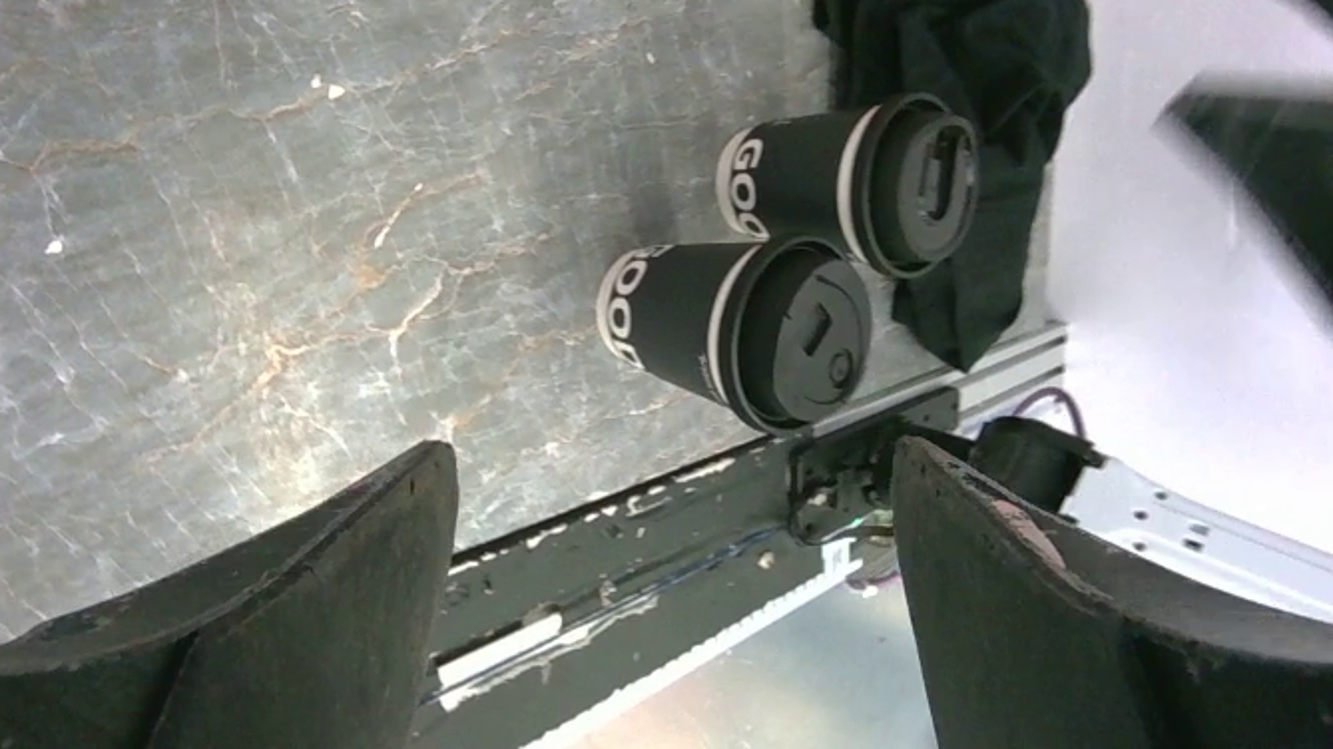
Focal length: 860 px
How broad is the cup @ 740,319? Report lengths in cm. ~7.4cm
depth from camera for the lid @ 805,329
Report lengths in cm. ~35.6cm
In this picture, how far from the camera is the cup @ 740,319? Report lengths in cm. ~35.2cm
Estimate depth: the black cloth @ 951,12. Report lengths in cm. ~53.6cm
How far is the cup @ 740,319 from the lid @ 805,329? Report lengths in cm. ~2.8cm
Tell me how long the cup @ 740,319 is, end to end. Report lengths in cm. ~13.1cm
